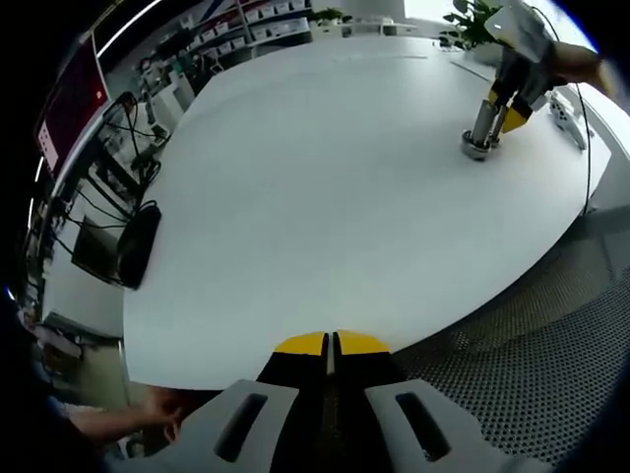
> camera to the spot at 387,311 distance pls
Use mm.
The camera is 128 mm from the spot at 387,311.
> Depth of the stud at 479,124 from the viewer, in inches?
5.6 in, roughly.
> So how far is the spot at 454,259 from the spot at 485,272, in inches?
approx 1.2 in
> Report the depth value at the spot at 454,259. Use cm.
That's 13.5 cm.
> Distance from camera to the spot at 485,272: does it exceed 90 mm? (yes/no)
yes
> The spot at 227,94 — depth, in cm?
Roughly 40.6 cm from the viewpoint.
